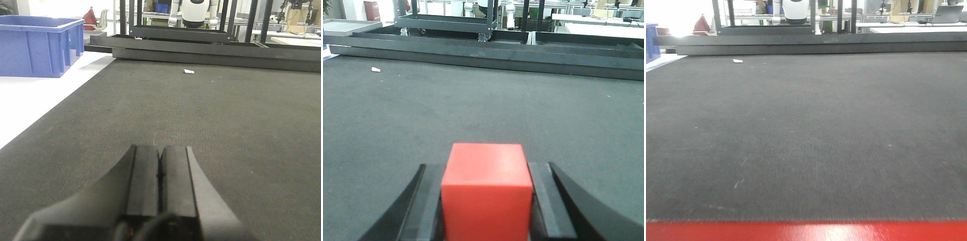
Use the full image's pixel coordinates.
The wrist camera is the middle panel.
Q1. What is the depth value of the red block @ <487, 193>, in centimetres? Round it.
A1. 9

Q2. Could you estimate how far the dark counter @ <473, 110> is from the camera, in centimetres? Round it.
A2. 66

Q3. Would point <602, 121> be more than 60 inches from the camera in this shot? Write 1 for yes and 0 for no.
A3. 0

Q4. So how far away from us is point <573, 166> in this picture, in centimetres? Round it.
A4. 47

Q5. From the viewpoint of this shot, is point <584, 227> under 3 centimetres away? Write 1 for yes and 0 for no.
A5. 0

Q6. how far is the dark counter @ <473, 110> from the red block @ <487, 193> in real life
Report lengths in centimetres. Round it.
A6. 57

